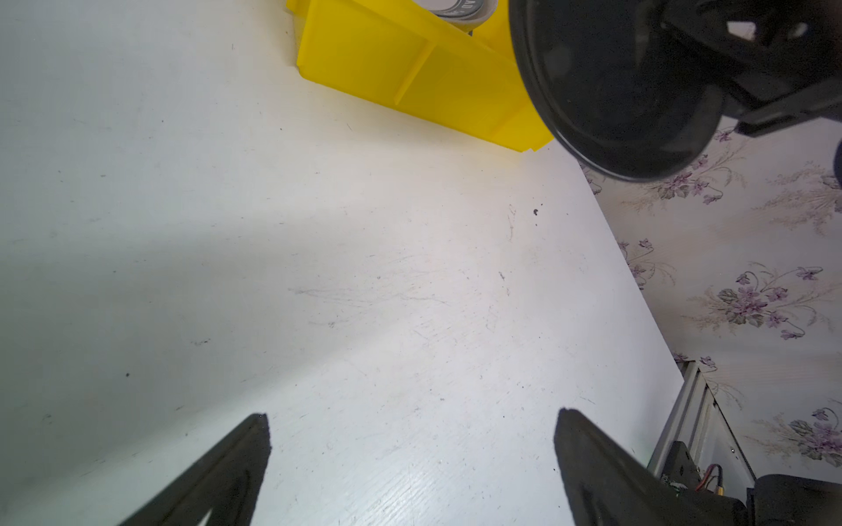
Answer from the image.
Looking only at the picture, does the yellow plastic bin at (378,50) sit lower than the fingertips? No
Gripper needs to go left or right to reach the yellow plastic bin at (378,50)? Left
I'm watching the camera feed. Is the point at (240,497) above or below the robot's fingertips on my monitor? Below
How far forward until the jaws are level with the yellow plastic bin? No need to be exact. 24 cm
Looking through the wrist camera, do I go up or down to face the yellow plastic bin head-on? Up
